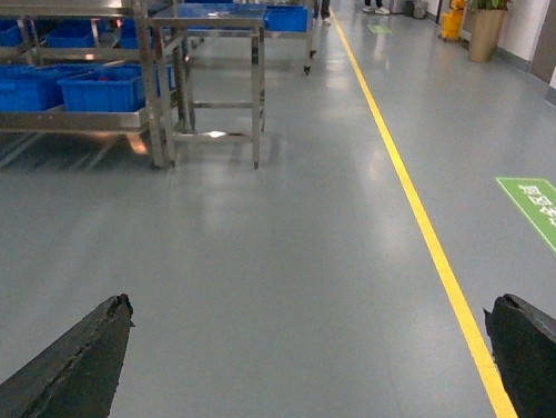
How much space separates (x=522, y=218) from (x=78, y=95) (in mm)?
2180

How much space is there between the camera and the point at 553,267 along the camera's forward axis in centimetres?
176.0

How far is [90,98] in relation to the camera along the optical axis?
7.079 feet

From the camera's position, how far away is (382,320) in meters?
1.488

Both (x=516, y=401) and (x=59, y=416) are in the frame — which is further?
(x=516, y=401)

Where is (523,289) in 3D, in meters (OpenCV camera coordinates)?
(0.891, 0.293, 1.643)

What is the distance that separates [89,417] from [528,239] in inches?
84.42

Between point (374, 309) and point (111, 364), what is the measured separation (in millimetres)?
1518

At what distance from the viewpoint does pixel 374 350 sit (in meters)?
1.378

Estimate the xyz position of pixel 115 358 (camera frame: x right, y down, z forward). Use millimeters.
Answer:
(-34, 31, 92)

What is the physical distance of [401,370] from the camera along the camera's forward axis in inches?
51.71

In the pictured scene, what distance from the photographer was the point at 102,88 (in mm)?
2133

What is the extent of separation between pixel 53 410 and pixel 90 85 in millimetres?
2324

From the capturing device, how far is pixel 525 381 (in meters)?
0.090

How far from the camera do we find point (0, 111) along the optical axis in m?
2.163

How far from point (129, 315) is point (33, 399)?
0.038 metres

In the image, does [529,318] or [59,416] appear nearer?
[59,416]

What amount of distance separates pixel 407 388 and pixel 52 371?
4.415ft

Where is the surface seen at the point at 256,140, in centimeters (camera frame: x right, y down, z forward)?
(-11.5, -36.6, 239.2)

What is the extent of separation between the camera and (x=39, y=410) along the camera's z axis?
0.065 m
